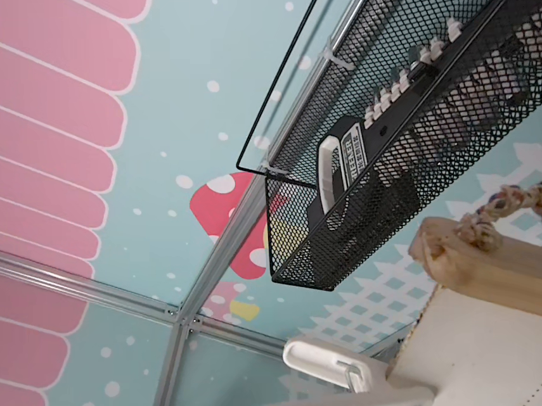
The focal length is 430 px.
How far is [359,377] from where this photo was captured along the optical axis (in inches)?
6.36

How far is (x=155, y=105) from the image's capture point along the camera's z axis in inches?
23.10

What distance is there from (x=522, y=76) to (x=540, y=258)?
8.41 inches

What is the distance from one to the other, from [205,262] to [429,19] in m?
0.54

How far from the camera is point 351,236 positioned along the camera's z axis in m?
0.44

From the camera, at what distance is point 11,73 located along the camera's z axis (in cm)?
57.8

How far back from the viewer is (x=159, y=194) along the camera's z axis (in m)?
0.71

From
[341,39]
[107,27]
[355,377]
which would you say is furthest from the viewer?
[107,27]

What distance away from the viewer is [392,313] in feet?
2.89

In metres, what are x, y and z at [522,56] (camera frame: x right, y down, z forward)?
(0.177, -0.096, 0.309)

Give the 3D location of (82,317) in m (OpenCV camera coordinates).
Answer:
(-0.408, 0.231, 0.897)

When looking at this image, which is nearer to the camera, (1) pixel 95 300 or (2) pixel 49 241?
(2) pixel 49 241

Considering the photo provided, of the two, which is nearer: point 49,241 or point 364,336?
point 49,241

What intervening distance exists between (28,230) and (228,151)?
473 mm

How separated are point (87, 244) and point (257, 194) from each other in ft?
1.33

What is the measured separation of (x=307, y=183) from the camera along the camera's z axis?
1.924 feet

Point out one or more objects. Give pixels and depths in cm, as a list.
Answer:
- white clothespin (335, 402): 14.0 cm

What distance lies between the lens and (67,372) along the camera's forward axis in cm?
82.8
